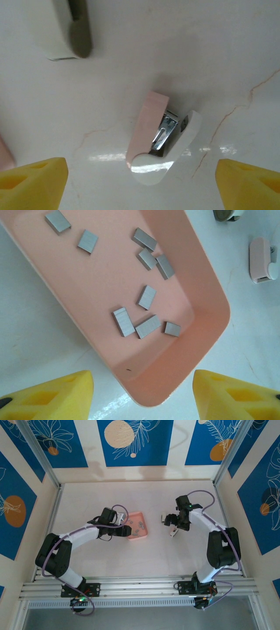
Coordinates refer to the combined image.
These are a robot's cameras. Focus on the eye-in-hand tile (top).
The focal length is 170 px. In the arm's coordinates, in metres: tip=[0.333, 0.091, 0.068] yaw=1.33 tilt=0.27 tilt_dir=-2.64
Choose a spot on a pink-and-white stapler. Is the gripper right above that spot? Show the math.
Pink-and-white stapler: at (162, 140)
Going straight down, the gripper lands at: (149, 141)
Offset right in the image: about 0.008 m
Offset up in the image: about -0.001 m
Image right, in the arm's axes = (cos(yaw), sin(yaw)) = (cos(1.33), sin(1.33)) = (0.238, 0.971)
Image up, in the arm's axes = (-sin(yaw), cos(yaw)) = (-0.971, 0.238)
Move = offset right * image right + offset up * image up = 0.008 * (0.238, 0.971) + (-0.001) * (-0.971, 0.238) = (0.003, 0.008) m
Goal = tip + move = (0.333, 0.091) + (0.003, 0.008) = (0.336, 0.099) m
Distance to move = sqrt(0.003^2 + 0.008^2) = 0.009 m
Lined up (within 0.02 m)? 0.009 < 0.02, so yes
